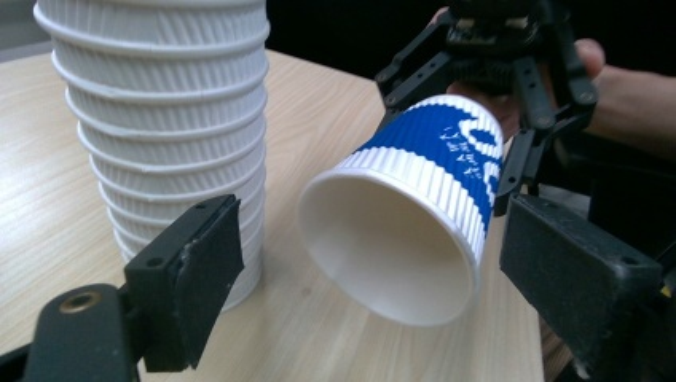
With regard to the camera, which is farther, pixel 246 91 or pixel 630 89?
pixel 630 89

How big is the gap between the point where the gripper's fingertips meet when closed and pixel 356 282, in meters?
0.053

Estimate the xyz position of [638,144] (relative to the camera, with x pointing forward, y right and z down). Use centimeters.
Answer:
(30.6, 26.7, -4.2)

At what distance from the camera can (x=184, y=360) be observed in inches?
2.67

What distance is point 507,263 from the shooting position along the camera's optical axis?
0.098 m

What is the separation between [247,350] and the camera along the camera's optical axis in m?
0.191

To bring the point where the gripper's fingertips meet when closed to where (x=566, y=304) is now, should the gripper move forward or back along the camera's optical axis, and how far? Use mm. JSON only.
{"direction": "back", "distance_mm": 41}

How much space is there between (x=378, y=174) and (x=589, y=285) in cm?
6.2

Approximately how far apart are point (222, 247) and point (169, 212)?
7.7 cm

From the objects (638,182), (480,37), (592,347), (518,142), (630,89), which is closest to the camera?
(592,347)

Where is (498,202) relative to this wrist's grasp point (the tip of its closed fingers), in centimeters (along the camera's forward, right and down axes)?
(4.4, 6.3, -0.2)

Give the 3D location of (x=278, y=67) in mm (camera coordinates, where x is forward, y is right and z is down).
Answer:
(530, -92, -190)

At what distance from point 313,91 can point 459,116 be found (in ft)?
1.166

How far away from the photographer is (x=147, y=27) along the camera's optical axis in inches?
4.14

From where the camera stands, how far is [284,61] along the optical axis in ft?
1.820

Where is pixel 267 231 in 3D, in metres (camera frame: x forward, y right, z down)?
(0.261, -0.054, 0.030)

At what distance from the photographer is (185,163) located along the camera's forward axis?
135 mm

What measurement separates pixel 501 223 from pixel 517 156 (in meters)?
0.175

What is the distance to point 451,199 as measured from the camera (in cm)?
11.2

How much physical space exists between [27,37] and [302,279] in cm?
171.9

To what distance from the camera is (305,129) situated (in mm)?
390

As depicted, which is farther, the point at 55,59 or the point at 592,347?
the point at 55,59

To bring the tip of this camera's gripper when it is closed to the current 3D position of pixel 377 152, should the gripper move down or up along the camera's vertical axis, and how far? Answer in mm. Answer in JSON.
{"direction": "up", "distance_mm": 22}

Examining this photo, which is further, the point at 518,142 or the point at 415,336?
the point at 415,336

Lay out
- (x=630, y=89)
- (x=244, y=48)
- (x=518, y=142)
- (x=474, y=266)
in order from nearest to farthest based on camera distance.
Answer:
(x=474, y=266) → (x=244, y=48) → (x=518, y=142) → (x=630, y=89)

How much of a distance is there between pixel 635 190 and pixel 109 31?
430 mm

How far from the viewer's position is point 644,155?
315 mm
